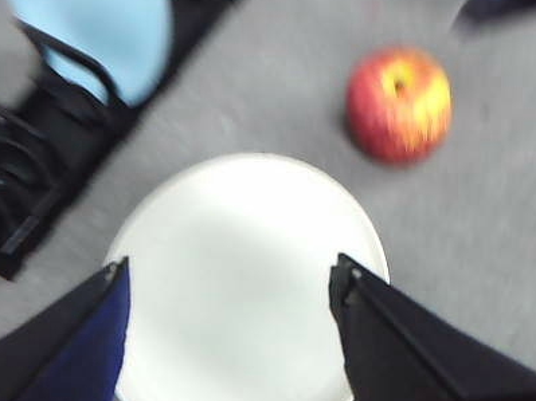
gripper opening for the apple (inches)	2.8
3D distance between the apple at (399, 103) and the yellow plate at (243, 326) (inches)	7.2
viewer distance to the yellow plate (inches)	16.4
